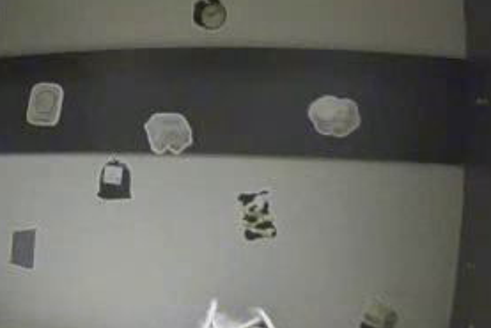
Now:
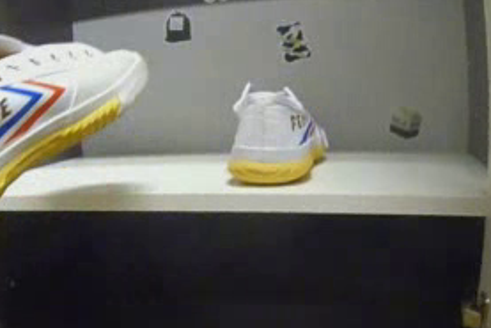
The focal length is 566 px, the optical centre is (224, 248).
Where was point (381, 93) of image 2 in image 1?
[355, 284]
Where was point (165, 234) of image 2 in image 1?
out of view
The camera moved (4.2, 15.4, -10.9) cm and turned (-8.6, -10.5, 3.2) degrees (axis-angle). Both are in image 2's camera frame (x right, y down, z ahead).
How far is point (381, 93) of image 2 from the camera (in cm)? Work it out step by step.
Match in image 1: (355, 284)
Lens distortion: too large to triangulate
Depth ≈ 61.9 cm
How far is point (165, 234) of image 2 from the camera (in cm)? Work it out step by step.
Match in image 1: out of view, so can't triangulate
Depth ≈ 76.2 cm
